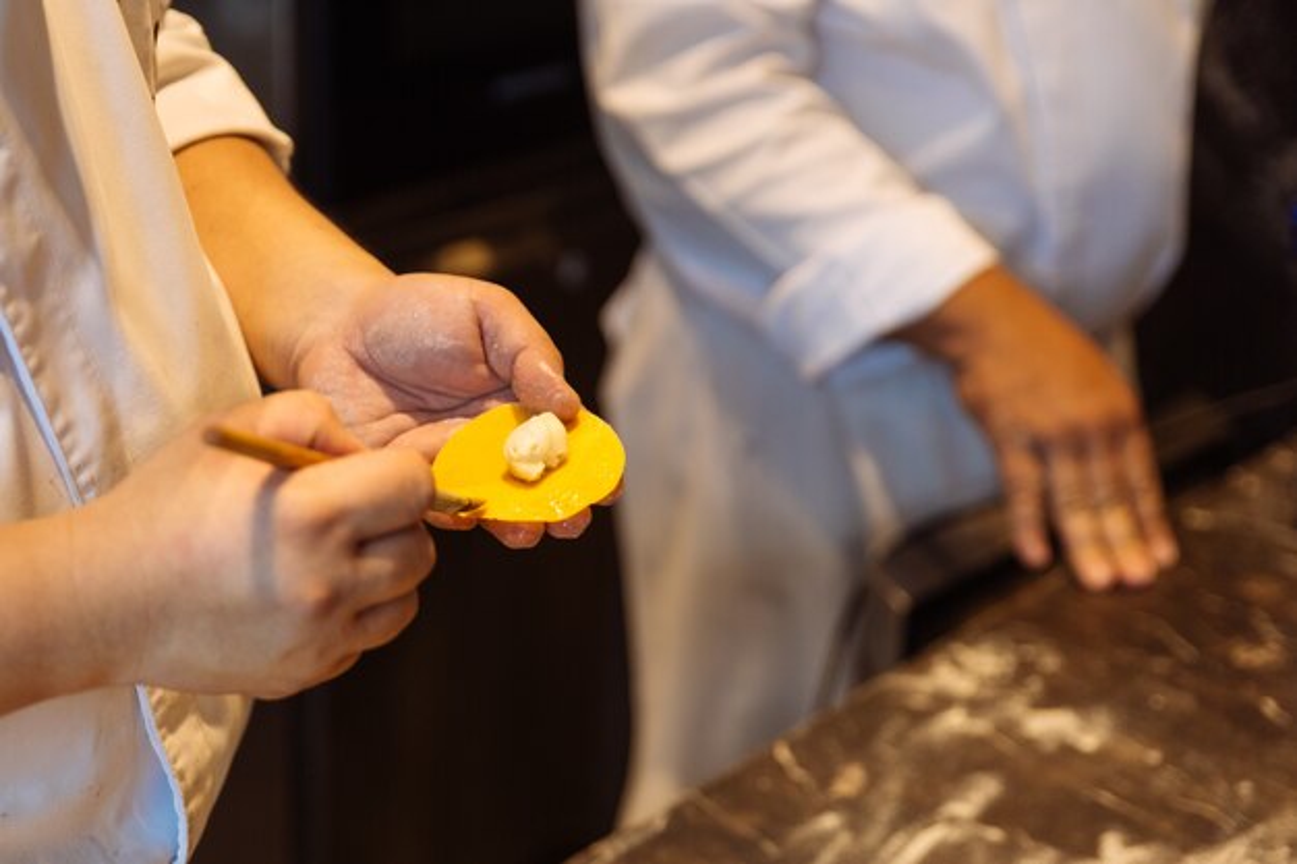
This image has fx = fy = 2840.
Q1. Depth reading at the wooden handle tool?
A1. 1.14 m

Q2. How much does the chef jacket cuff at (873, 284) measure along its longest side?
A2. 0.16 m

Q3. I need the actual distance from the wooden handle tool at (307, 458) to the round pasta dough at (541, 494), not the on-screen one.
A3. 0.12 m

Q4. What is the longest measurement of the round pasta dough?
A4. 0.08 m

